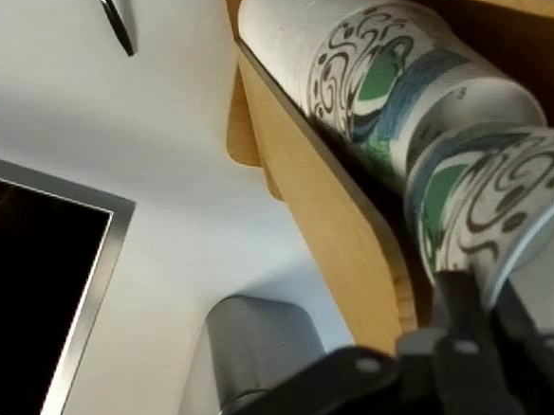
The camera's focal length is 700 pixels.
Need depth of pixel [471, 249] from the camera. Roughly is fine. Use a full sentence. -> The distance between the lens and pixel [471, 249] is 7 inches.
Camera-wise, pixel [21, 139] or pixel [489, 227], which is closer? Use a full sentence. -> For pixel [21, 139] versus pixel [489, 227], closer to the camera is pixel [489, 227].
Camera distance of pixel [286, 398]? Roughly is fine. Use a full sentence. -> The depth of pixel [286, 398] is 4 inches.
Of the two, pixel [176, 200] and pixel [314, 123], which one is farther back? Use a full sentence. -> Looking at pixel [176, 200] and pixel [314, 123], the one further back is pixel [176, 200].
